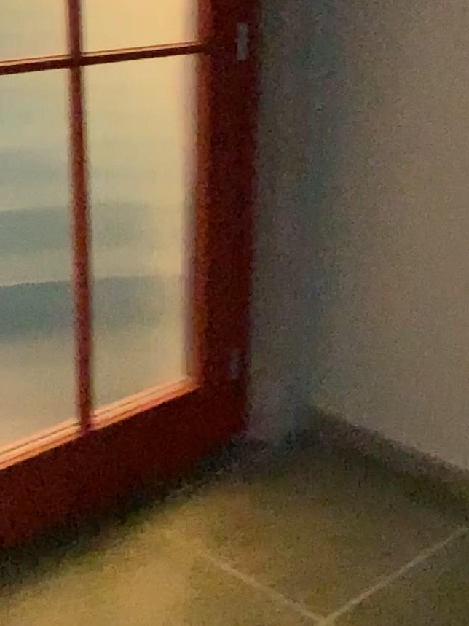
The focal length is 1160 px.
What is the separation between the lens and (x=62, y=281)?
2653mm

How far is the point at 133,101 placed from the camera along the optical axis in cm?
309

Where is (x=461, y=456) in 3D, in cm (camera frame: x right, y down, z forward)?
(59, 37, 297)

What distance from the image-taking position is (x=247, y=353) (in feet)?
10.7

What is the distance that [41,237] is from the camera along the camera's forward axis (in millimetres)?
2590

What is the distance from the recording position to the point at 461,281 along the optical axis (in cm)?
284

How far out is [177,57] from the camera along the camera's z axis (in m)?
2.83

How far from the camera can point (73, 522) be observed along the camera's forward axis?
2.85 m

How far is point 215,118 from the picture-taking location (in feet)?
9.65

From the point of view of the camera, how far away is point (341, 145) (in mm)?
2993
